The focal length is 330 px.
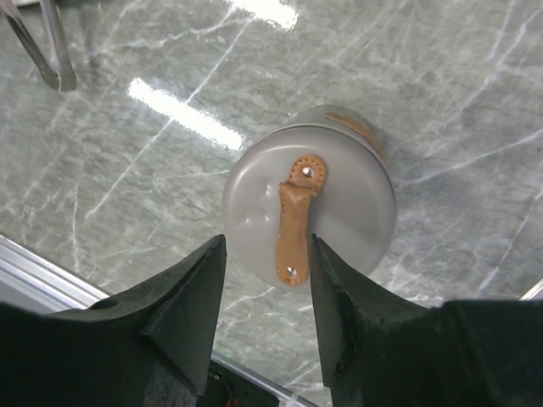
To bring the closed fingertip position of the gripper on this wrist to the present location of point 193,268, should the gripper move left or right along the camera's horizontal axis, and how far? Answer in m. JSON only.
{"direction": "left", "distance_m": 0.021}

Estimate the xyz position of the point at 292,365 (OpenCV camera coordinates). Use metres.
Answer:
(0.020, 0.227, 0.462)

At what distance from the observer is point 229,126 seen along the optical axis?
1.175ft

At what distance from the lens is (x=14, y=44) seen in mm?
381

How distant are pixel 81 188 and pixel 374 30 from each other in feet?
1.291

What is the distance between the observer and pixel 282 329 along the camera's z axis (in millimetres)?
442

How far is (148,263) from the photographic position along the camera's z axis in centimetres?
45.4

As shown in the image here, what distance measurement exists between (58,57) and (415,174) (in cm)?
38.0

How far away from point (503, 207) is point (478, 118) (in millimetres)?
93

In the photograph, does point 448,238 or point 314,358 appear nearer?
point 448,238

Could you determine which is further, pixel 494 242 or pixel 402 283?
pixel 402 283

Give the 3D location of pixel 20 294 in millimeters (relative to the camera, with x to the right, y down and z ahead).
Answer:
(-421, 152, 540)

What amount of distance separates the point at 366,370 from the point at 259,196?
0.473 ft

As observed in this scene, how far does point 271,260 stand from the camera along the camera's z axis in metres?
0.210

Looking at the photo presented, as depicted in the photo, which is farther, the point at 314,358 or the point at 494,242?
the point at 314,358

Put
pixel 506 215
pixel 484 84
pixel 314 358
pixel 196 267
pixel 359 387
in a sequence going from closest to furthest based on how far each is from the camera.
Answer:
pixel 359 387 → pixel 196 267 → pixel 484 84 → pixel 506 215 → pixel 314 358

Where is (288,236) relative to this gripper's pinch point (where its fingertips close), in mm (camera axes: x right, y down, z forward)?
(11, 1, 41)

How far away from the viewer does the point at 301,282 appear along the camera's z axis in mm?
208

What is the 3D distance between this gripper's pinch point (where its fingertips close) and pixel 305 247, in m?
0.050

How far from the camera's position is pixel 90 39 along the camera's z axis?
0.358m

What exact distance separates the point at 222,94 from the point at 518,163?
0.294m

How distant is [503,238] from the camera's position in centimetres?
33.5

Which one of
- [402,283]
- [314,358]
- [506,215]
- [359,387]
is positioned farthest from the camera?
[314,358]

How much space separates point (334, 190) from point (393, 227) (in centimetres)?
4.5

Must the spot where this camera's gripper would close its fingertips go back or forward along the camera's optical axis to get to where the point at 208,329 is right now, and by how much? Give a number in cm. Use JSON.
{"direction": "back", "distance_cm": 3.6}

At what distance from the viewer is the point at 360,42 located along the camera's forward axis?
0.988ft

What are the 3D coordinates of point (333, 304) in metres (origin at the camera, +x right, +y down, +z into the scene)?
(0.014, 0.026, 0.084)
